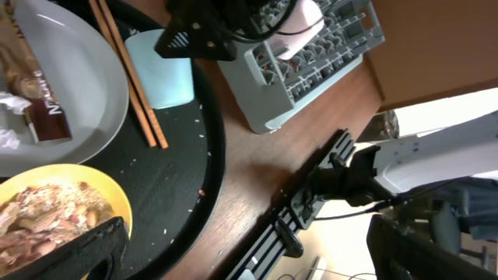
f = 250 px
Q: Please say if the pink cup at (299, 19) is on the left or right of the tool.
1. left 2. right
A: 2
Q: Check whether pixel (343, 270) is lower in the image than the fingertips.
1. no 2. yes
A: 2
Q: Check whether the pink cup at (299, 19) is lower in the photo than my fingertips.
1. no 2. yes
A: 1
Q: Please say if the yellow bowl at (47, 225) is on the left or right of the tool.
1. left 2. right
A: 1
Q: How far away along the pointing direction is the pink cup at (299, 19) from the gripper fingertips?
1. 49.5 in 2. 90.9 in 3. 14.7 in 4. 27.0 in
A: 3
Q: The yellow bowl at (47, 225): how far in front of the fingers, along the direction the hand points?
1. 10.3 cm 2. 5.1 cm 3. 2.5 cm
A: 1
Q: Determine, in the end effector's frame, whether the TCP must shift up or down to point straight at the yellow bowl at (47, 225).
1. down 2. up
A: 1
